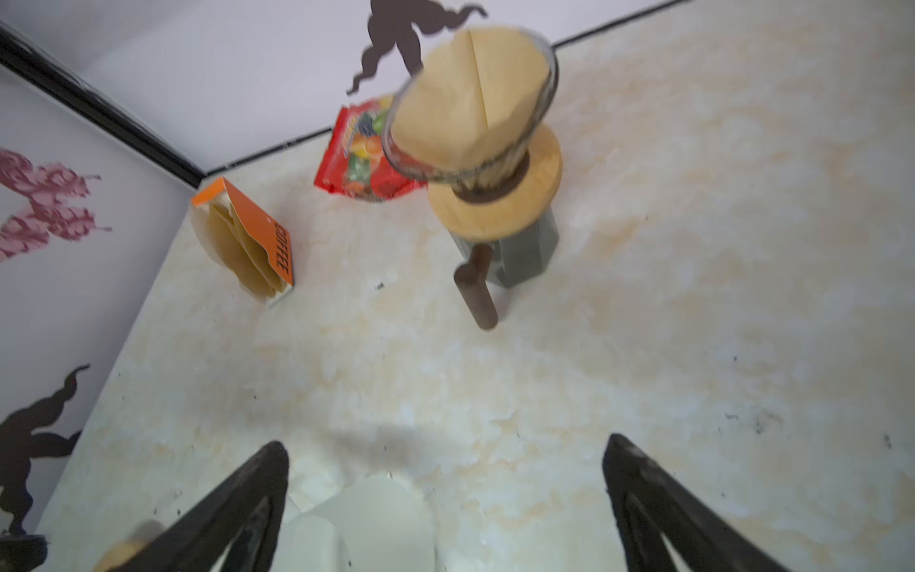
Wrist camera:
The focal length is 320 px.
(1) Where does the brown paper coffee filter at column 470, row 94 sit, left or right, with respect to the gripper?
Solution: Right.
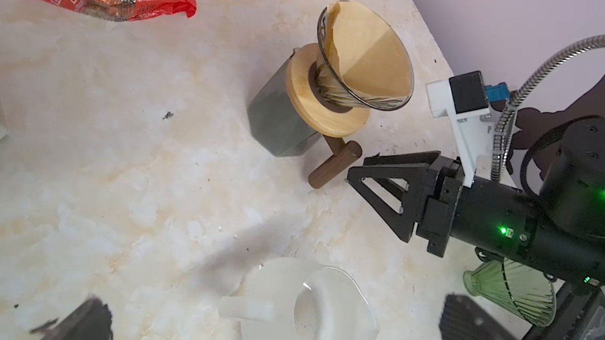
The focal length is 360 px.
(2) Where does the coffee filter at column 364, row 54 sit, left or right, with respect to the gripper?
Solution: Right.
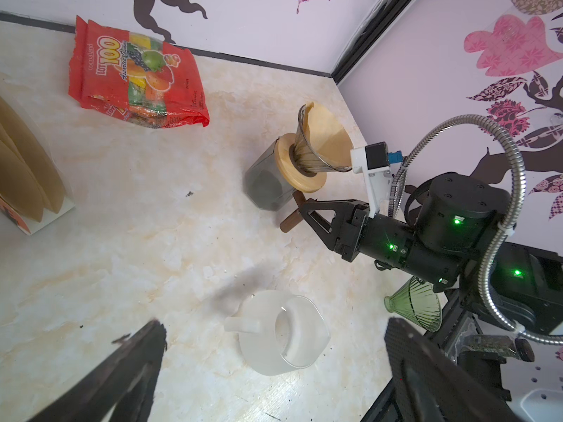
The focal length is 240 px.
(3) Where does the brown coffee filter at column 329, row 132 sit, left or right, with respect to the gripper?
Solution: Right.
